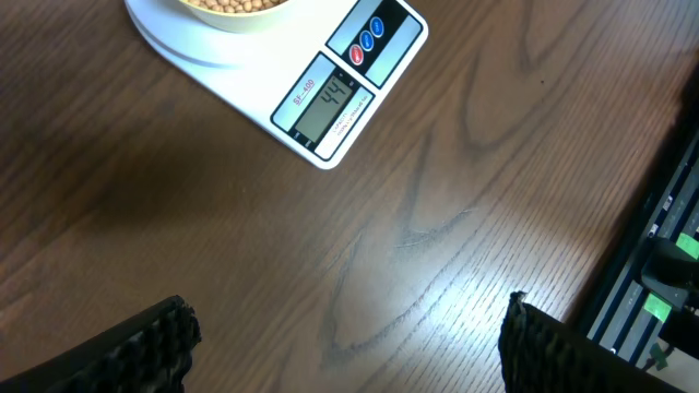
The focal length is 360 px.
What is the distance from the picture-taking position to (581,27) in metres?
0.330

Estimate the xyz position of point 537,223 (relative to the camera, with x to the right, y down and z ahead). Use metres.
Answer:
(0.165, 0.024, 0.314)

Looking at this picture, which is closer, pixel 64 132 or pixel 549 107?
pixel 64 132

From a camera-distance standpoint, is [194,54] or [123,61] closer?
[194,54]

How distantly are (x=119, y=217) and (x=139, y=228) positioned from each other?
1.7cm

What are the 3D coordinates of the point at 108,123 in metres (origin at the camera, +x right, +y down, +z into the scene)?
(-0.188, -0.056, 0.271)

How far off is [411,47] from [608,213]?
0.774ft

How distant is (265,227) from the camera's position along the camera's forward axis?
0.283 metres

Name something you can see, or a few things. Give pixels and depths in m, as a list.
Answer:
- display (331, 104): 0.276 m

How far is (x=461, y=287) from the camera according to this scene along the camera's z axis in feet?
0.992

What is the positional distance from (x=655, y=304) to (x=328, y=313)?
11.16 inches

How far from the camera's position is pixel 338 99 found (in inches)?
10.92

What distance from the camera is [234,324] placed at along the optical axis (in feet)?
0.905

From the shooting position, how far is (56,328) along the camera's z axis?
259mm

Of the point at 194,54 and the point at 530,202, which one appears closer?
the point at 194,54

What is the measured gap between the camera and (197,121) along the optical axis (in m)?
0.280

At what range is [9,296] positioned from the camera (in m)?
0.256

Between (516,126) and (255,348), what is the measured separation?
0.953ft
